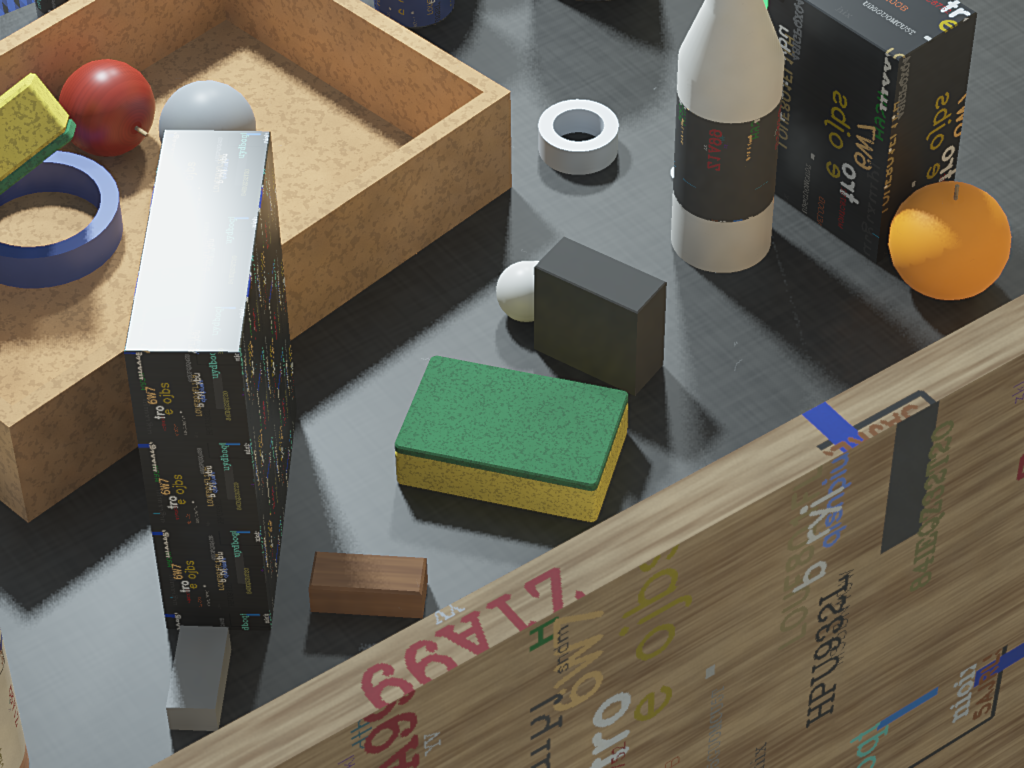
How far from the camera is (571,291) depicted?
154.8cm

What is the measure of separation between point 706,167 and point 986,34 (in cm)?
30.7

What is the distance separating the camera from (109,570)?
148.5 cm

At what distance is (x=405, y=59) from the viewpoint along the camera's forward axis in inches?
66.50

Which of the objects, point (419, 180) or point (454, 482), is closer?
point (454, 482)

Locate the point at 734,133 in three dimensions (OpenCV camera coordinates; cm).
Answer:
(12.6, -14.2, 156.8)

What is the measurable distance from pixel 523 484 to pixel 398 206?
0.214 m

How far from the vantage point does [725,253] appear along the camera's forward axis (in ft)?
5.359

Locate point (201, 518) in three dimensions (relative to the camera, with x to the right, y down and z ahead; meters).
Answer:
(-0.156, 0.068, 1.392)

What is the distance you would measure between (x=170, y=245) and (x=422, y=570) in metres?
0.225

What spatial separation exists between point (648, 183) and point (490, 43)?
170 millimetres

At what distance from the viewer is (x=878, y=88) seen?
1.565m

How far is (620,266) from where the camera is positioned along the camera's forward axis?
5.092 ft

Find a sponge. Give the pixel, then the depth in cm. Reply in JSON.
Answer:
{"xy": [512, 438], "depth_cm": 150.7}

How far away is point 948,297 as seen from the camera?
63.16 inches

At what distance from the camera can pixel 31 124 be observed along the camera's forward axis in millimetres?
1584

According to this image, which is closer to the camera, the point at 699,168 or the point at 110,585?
the point at 110,585

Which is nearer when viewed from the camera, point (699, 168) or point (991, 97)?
point (699, 168)
